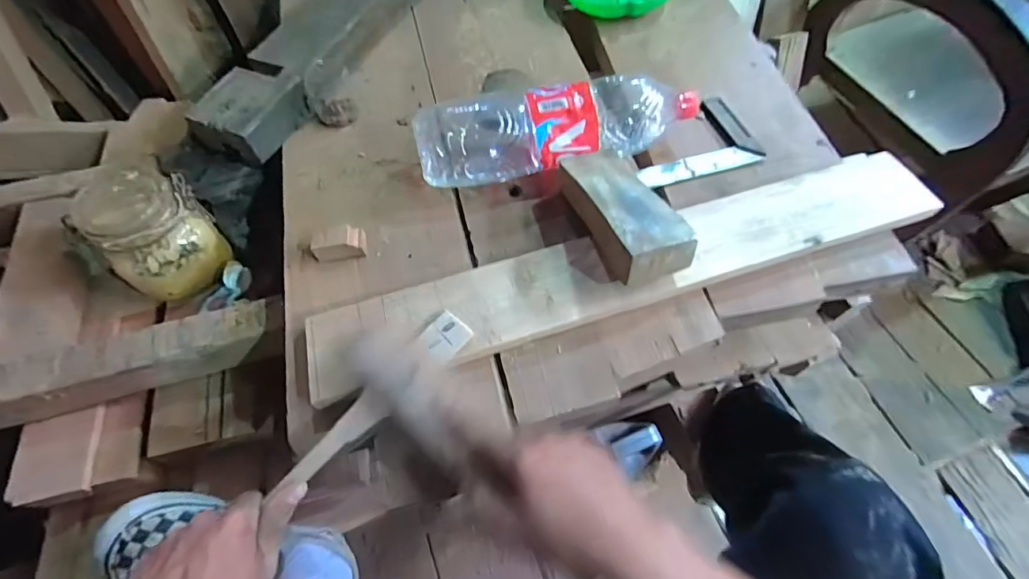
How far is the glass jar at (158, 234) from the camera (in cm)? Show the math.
Edges: (97, 175), (212, 285)
Actual size ≈ 18.6 cm
Apparent size = √((212 − 97)² + (285 − 175)²) = 159 px
Focal length ≈ 470 px
Distance = focal length × actual size / apparent size = 470 × 18.6 / 159 = 55.0 cm
